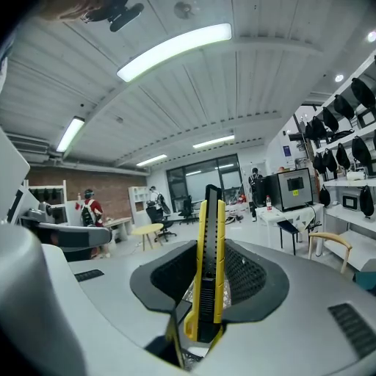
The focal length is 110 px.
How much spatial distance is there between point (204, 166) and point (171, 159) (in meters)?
1.47

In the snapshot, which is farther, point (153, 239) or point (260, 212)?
point (153, 239)

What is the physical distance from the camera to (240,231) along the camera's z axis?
2.38 metres

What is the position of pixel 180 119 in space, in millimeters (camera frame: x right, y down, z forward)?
(-218, -1539, 2295)

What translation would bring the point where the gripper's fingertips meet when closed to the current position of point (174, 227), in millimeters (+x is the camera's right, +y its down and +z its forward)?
(-550, 1420, 4000)

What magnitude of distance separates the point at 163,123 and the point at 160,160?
98.85 inches

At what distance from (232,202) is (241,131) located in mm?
2729

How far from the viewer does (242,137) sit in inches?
132.11

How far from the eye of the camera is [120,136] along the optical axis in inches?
99.10

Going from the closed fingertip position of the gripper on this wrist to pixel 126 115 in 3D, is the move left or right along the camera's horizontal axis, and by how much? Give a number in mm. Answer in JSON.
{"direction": "left", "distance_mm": 1283}

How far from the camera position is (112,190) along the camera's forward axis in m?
3.83

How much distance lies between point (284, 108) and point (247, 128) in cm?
123.2

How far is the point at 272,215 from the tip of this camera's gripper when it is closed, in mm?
1354

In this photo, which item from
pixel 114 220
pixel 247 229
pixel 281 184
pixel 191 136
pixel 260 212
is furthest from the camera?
pixel 114 220

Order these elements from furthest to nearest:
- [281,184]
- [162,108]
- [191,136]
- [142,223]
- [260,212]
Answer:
[142,223] → [191,136] → [162,108] → [260,212] → [281,184]

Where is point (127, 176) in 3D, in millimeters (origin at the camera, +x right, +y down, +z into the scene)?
(-2571, -470, 4550)

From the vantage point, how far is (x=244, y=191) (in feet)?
13.06

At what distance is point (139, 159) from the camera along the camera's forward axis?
13.759ft

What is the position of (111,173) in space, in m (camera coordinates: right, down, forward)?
(-2.920, -0.552, 3.919)

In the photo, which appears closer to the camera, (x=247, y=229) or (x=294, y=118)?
(x=247, y=229)

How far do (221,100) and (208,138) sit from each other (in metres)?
1.62

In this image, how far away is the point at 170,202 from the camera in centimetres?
511.7

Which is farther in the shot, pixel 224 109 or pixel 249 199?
pixel 249 199

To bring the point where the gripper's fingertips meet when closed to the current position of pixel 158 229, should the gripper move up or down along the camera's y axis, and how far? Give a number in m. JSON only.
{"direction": "down", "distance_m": 0.640}

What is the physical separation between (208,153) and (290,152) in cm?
340.9

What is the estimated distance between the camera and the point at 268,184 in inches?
51.31

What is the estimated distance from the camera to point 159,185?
5.25 m
